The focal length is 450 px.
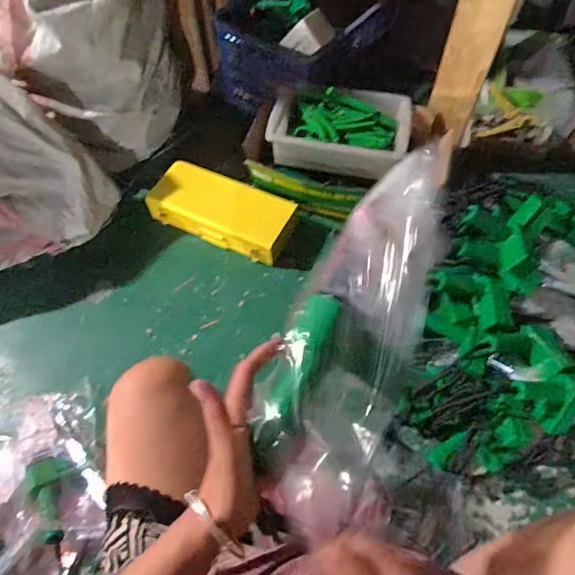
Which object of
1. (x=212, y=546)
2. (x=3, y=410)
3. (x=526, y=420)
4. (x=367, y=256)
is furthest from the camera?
(x=3, y=410)

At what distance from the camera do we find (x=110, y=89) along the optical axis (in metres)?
1.087

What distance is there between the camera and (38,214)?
1060 millimetres

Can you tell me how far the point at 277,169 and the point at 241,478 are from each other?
86.6 cm

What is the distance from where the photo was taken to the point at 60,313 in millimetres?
1106

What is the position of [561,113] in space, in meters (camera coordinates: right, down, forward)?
(0.790, -0.501, 1.302)

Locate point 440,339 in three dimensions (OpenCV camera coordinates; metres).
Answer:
(0.341, 0.116, 1.006)

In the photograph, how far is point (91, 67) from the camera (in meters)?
1.019

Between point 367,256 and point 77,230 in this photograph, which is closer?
point 367,256

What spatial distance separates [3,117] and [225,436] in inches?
35.15

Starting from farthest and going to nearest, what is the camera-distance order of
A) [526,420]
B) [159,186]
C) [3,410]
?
[159,186], [3,410], [526,420]

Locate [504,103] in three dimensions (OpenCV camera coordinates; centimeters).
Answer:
(64.3, -54.4, 133.8)

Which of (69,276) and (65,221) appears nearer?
(65,221)

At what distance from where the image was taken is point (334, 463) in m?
0.862

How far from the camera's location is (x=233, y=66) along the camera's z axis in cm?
135.4

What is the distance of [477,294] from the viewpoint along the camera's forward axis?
0.967m

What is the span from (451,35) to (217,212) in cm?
66.6

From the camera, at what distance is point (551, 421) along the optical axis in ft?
2.803

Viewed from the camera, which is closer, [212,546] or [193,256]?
[212,546]

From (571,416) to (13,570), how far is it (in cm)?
100.8

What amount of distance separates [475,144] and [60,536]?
1.412 metres

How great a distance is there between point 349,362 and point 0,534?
0.751 meters

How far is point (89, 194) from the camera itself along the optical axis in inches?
41.75
